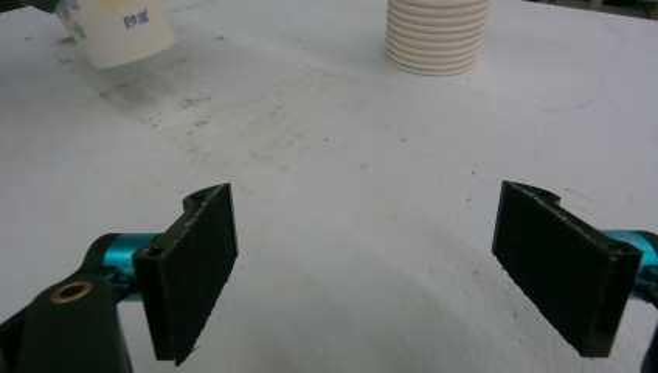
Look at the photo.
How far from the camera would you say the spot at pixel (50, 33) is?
35.3 centimeters
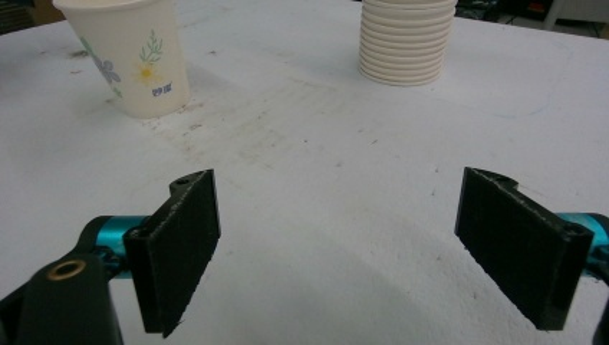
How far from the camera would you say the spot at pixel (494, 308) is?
11.8 centimeters
